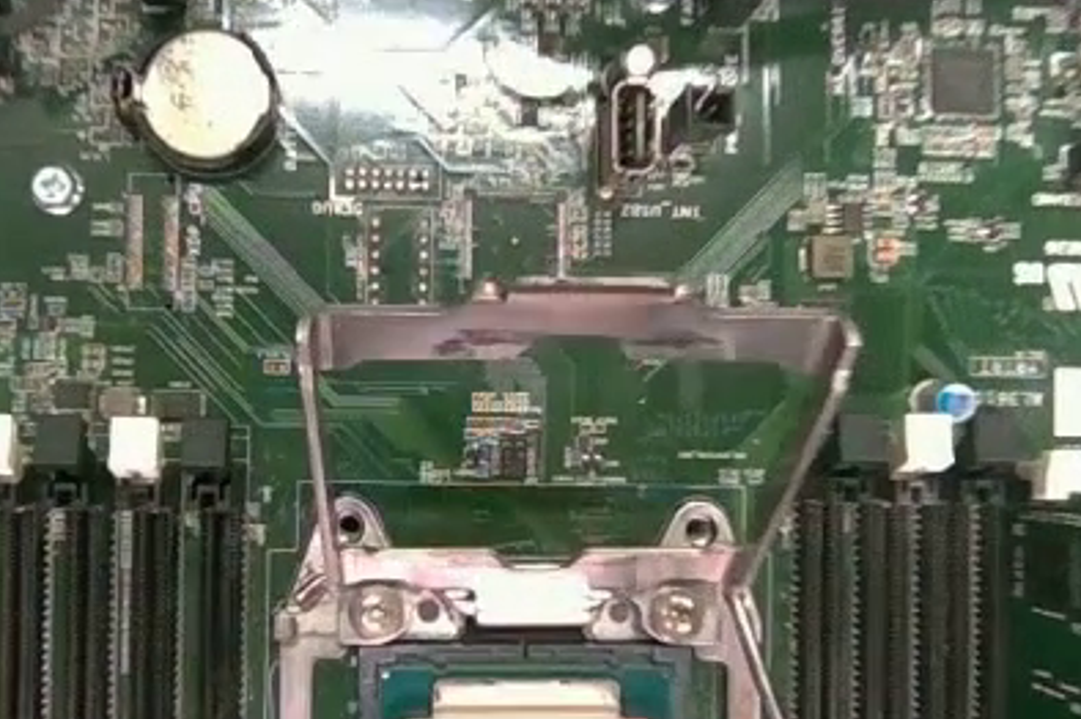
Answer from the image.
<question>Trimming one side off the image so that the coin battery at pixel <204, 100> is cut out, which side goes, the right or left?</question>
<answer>Left</answer>
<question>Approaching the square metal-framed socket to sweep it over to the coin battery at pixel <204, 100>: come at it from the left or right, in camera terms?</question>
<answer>Right</answer>
